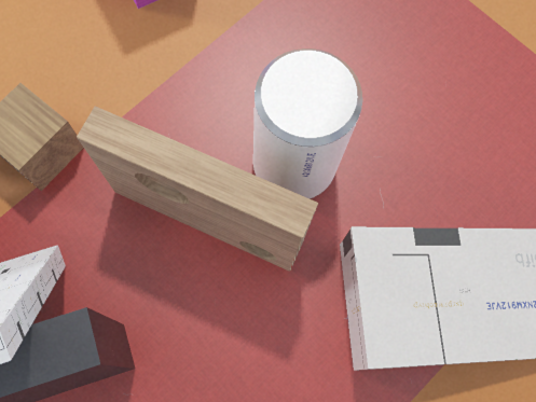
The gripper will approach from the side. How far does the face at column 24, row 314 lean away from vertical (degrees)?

0°

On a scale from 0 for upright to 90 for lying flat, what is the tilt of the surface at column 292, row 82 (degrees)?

90°

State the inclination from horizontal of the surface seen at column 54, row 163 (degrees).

90°

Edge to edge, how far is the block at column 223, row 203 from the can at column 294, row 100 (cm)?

2.5 centimetres

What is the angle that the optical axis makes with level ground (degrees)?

73°

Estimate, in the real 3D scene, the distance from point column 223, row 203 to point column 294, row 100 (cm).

7.5 centimetres

